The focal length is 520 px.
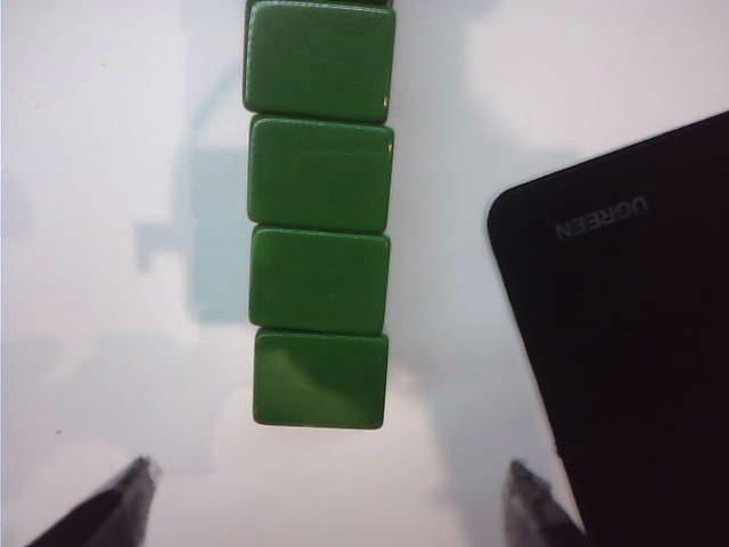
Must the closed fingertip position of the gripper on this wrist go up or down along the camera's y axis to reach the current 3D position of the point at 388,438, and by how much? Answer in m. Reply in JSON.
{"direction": "down", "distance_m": 0.032}

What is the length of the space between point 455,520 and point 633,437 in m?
0.085

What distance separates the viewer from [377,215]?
160 mm

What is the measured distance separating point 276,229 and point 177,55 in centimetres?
8.7

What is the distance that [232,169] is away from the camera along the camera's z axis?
0.662ft

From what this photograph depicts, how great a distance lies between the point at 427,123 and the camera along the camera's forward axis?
200mm

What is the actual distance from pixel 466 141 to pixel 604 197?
0.058 m

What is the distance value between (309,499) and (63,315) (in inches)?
5.07

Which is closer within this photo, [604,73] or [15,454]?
[604,73]

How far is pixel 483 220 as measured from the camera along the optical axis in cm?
20.7

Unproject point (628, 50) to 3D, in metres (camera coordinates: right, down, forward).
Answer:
(0.096, -0.085, 0.196)

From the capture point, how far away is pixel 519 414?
0.727 feet

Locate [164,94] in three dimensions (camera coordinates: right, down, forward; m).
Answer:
(-0.079, -0.068, 0.196)

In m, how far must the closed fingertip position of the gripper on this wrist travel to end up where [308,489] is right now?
0.144

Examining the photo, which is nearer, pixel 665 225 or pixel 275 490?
pixel 665 225

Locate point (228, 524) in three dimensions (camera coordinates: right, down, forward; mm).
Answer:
(-64, 110, 229)

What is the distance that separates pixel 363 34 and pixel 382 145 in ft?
0.104

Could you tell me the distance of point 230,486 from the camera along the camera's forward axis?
0.226m

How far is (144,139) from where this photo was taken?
0.199 metres

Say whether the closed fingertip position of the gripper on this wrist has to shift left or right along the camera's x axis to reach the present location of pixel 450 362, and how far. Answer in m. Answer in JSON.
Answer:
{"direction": "right", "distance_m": 0.041}

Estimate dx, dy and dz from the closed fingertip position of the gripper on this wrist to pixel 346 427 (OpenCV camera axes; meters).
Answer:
(0.000, 0.013, 0.079)

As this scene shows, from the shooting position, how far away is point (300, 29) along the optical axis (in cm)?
15.1

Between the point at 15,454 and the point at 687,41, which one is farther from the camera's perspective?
the point at 15,454

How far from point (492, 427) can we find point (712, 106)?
0.507ft

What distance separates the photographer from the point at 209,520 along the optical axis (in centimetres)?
22.9
